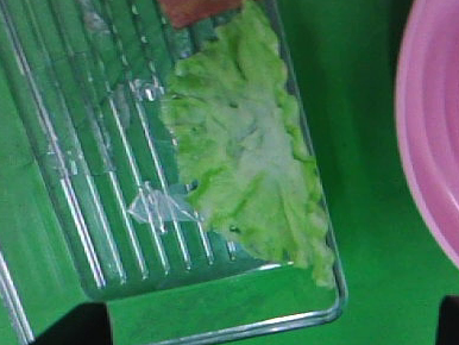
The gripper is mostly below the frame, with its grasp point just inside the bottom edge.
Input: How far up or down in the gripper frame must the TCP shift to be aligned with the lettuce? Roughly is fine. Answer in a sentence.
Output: To bring the jaws onto the lettuce vertically in the wrist view, the gripper should travel 1 cm up.
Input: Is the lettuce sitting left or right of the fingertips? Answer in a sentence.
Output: Relative to the gripper, the lettuce is on the left.
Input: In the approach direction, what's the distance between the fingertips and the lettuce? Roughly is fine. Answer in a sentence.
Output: Along where the gripper points, the separation between its tips and the lettuce is 15 cm.
